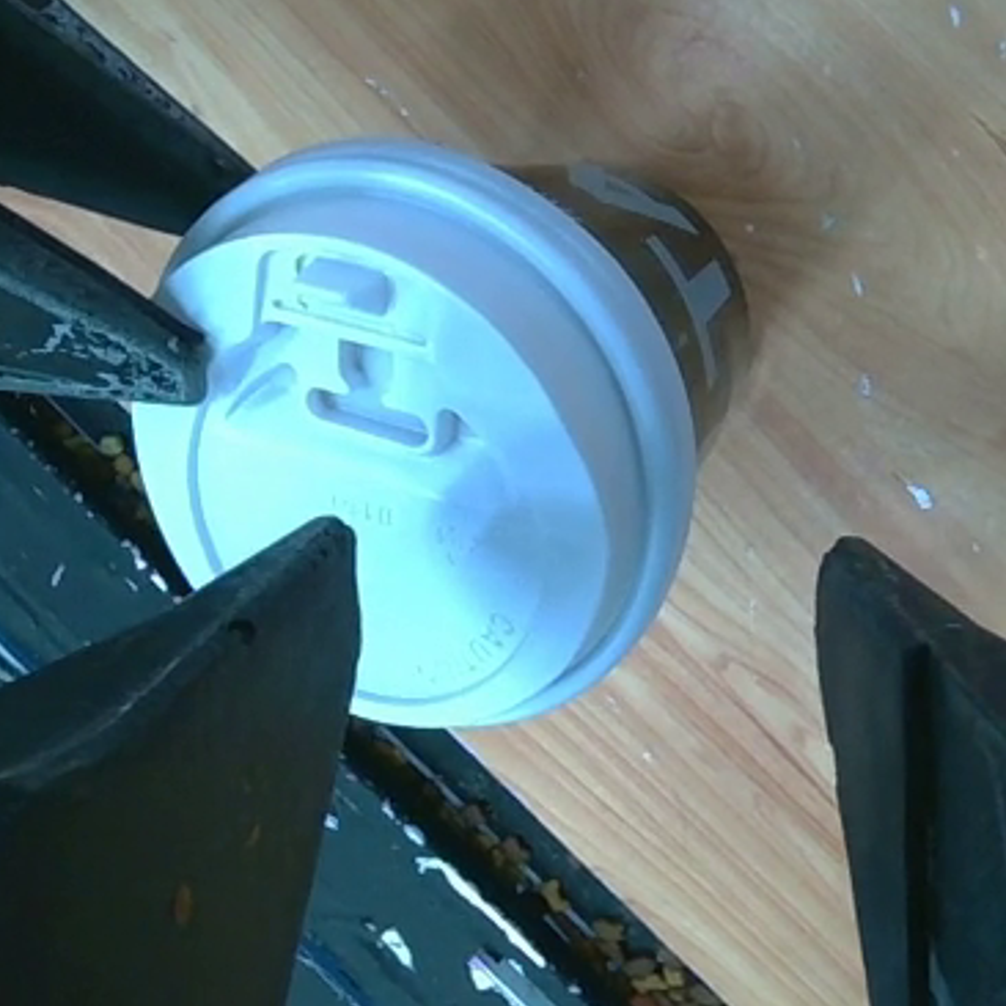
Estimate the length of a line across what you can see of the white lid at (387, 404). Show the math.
Real size ≈ 8.1 cm
Edges: (186, 240), (650, 618)
Size in the image = √((650 − 186)² + (618 − 240)²) = 598 px
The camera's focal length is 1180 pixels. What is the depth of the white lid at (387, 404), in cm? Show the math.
Depth = focal length × real size ÷ size in the image = 1180 × 8.1 ÷ 598 = 16.0 cm
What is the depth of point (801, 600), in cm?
26.6
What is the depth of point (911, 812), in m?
0.091
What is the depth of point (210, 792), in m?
0.095
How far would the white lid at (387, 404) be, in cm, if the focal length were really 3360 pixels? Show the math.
Depth = focal length × real size ÷ size in the image = 3360 × 8.1 ÷ 598 = 45.5 cm
